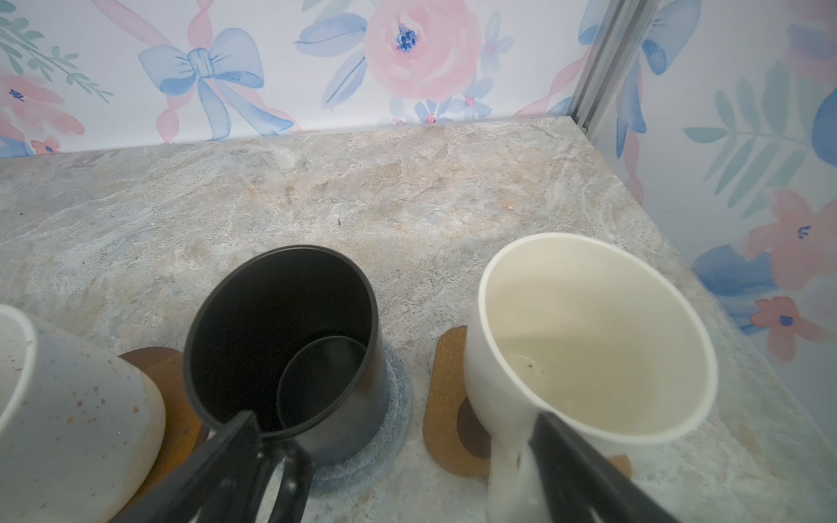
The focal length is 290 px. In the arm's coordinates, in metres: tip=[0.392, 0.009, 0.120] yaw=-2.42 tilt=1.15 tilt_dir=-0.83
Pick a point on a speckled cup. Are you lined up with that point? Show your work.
Speckled cup: at (68, 408)
Spot straight below the gripper: (398, 469)
Gap right in the picture ≈ -0.141 m
Gap up in the picture ≈ 0.015 m
Picture right, in the arm's axes = (cos(yaw), sin(yaw)) = (cos(-2.42), sin(-2.42)) = (-0.751, -0.661)
Picture up, in the arm's axes = (-sin(yaw), cos(yaw)) = (0.661, -0.751)
Move = gap right × picture right + gap up × picture up = -0.141 × (-0.751, -0.661) + 0.015 × (0.661, -0.751) = (0.116, 0.082) m
New position = tip + move = (0.392, 0.009) + (0.116, 0.082) = (0.508, 0.091) m
Length of the move = √(0.116² + 0.082²) = 0.142 m
Lined up (within 0.02 m)? 0.142 ≥ 0.02, so no
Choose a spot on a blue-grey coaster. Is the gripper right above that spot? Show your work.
Blue-grey coaster: at (398, 393)
Spot straight below the gripper: (398, 469)
Gap right in the picture ≈ 0.000 m
Gap up in the picture ≈ 0.040 m
Picture right, in the arm's axes = (cos(yaw), sin(yaw)) = (cos(-2.42), sin(-2.42)) = (-0.751, -0.661)
Picture up, in the arm's axes = (-sin(yaw), cos(yaw)) = (0.661, -0.751)
Move = gap right × picture right + gap up × picture up = 0.000 × (-0.751, -0.661) + 0.040 × (0.661, -0.751) = (0.026, -0.030) m
New position = tip + move = (0.392, 0.009) + (0.026, -0.030) = (0.418, -0.021) m
Length of the move = √(0.026² + (-0.030)²) = 0.040 m
Lined up (within 0.02 m)? 0.040 ≥ 0.02, so no
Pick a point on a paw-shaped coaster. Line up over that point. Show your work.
Paw-shaped coaster: at (446, 398)
Spot straight below the gripper: (398, 469)
Gap right in the picture ≈ 0.032 m
Gap up in the picture ≈ 0.037 m
Picture right, in the arm's axes = (cos(yaw), sin(yaw)) = (cos(-2.42), sin(-2.42)) = (-0.751, -0.661)
Picture up, in the arm's axes = (-sin(yaw), cos(yaw)) = (0.661, -0.751)
Move = gap right × picture right + gap up × picture up = 0.032 × (-0.751, -0.661) + 0.037 × (0.661, -0.751) = (0.000, -0.049) m
New position = tip + move = (0.392, 0.009) + (0.000, -0.049) = (0.392, -0.040) m
Length of the move = √(0.000² + (-0.049)²) = 0.049 m
Lined up before moving (within 0.02 m)? 0.049 ≥ 0.02, so no
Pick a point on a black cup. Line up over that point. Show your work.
Black cup: at (280, 326)
Spot straight below the gripper: (398, 469)
Gap right in the picture ≈ -0.068 m
Gap up in the picture ≈ 0.062 m
Picture right, in the arm's axes = (cos(yaw), sin(yaw)) = (cos(-2.42), sin(-2.42)) = (-0.751, -0.661)
Picture up, in the arm's axes = (-sin(yaw), cos(yaw)) = (0.661, -0.751)
Move = gap right × picture right + gap up × picture up = -0.068 × (-0.751, -0.661) + 0.062 × (0.661, -0.751) = (0.092, -0.002) m
New position = tip + move = (0.392, 0.009) + (0.092, -0.002) = (0.484, 0.007) m
Length of the move = √(0.092² + (-0.002)²) = 0.092 m
Lined up before moving (within 0.02 m)? 0.092 ≥ 0.02, so no
